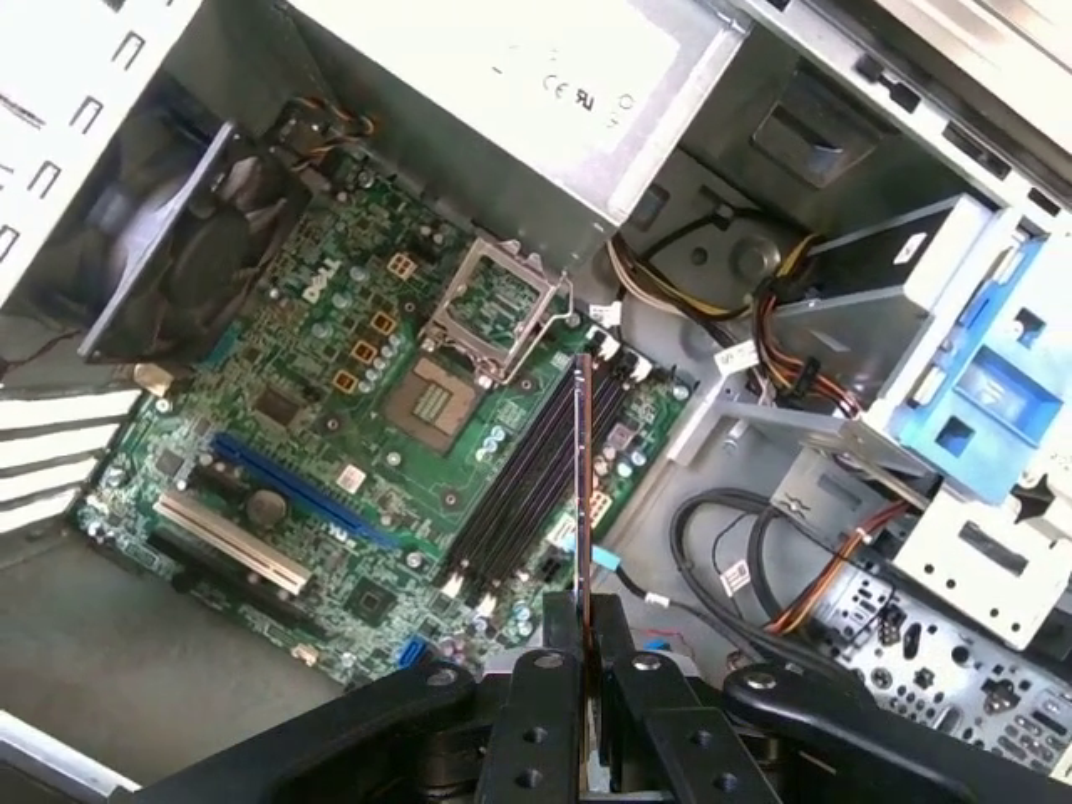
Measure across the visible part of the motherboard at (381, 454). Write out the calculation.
Actual span ≈ 24.3 cm
Opposite edges: (265, 635), (511, 254)
Span in pixels = √((511 − 265)² + (635 − 254)²) = 454 px
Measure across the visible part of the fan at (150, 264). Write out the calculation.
Actual span ≈ 8.6 cm
Opposite edges: (90, 358), (237, 130)
Span in pixels = √((237 − 90)² + (358 − 130)²) = 271 px
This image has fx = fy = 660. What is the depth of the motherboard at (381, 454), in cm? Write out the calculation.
Depth = focal length × actual span ÷ span in pixels = 660 × 24.3 ÷ 454 = 35.3 cm
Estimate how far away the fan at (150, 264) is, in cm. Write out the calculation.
Depth = focal length × actual span ÷ span in pixels = 660 × 8.6 ÷ 271 = 20.9 cm
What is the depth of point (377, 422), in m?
0.355
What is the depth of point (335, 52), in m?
0.222
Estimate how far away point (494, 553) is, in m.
0.359
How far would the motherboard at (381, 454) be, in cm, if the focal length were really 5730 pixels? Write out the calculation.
Depth = focal length × actual span ÷ span in pixels = 5730 × 24.3 ÷ 454 = 306.7 cm
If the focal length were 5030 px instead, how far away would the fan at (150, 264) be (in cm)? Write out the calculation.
Depth = focal length × actual span ÷ span in pixels = 5030 × 8.6 ÷ 271 = 159.6 cm
